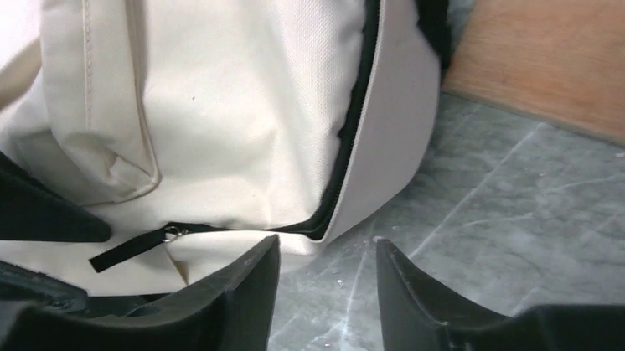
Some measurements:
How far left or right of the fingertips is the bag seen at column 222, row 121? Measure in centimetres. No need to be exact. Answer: 6 cm to the left.
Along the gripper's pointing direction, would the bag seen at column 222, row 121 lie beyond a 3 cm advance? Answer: Yes.
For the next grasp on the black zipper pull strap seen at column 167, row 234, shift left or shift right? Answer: Left.
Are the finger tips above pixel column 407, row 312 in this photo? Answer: Yes.
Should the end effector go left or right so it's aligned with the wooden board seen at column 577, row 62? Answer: Right.
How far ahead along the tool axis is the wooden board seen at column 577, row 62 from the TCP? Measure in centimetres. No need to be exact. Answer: 14 cm.
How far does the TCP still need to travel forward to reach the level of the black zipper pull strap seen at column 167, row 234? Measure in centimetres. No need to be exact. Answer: 5 cm.
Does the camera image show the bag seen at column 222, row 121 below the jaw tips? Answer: No.
